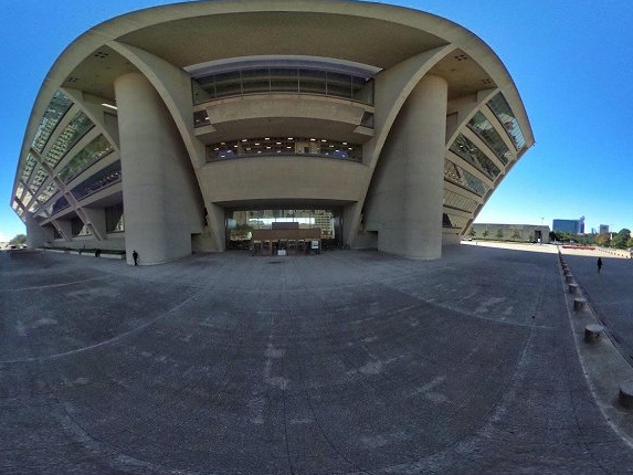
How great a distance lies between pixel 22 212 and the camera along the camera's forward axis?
5428 centimetres

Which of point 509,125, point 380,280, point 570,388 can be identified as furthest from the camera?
point 509,125

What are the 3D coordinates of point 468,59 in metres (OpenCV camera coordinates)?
(11.38, -13.44, 22.94)

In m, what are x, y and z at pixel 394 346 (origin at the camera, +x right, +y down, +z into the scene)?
(1.90, 2.70, 7.23)

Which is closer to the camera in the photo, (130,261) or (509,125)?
(130,261)

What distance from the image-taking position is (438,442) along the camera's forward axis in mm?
4145

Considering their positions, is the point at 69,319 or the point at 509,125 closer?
the point at 69,319

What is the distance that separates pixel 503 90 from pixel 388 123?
12.4 meters

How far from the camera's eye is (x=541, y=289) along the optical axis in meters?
13.3

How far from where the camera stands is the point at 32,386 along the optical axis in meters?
5.14

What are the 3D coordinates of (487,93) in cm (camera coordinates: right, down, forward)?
(1558, -1321, 2802)

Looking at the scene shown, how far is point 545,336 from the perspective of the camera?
810cm

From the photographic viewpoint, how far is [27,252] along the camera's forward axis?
136ft

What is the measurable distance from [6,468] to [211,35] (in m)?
23.0

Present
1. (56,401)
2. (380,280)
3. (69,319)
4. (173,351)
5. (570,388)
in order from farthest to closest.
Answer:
(380,280), (69,319), (173,351), (570,388), (56,401)

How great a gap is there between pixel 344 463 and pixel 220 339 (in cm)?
472

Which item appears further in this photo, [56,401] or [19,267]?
[19,267]

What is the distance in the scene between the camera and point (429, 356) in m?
6.78

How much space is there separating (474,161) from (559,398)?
39048 mm

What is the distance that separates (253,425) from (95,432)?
7.69ft

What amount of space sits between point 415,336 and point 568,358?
318 centimetres

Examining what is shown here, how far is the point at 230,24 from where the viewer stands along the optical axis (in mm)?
18284

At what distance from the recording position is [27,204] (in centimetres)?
5108
